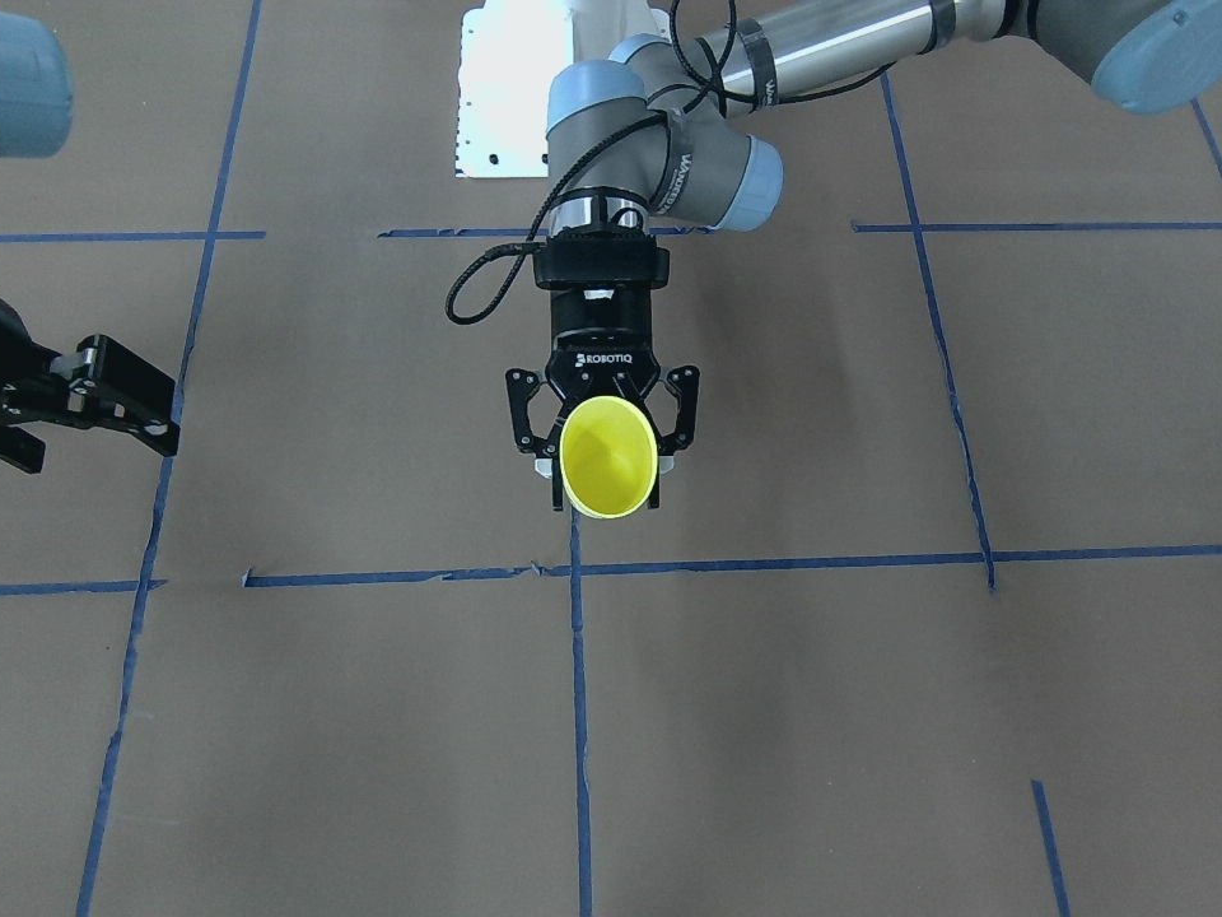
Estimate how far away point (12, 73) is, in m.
0.449
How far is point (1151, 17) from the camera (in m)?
0.673
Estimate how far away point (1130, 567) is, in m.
0.858
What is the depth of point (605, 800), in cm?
74.9
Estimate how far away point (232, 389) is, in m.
0.897
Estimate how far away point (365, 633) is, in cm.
80.3
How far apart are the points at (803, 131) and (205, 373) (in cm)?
73.7
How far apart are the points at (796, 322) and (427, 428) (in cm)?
41.0
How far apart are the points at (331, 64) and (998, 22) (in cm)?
76.3
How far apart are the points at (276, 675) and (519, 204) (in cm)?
56.8
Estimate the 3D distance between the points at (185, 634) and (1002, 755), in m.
0.739
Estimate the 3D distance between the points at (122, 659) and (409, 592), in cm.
25.5
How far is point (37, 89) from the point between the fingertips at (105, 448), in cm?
21.3
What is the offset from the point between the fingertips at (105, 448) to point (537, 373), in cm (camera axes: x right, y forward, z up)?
26.7, 8.3, 5.7
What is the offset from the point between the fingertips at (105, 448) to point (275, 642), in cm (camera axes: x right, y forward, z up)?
1.3, 23.3, -17.0
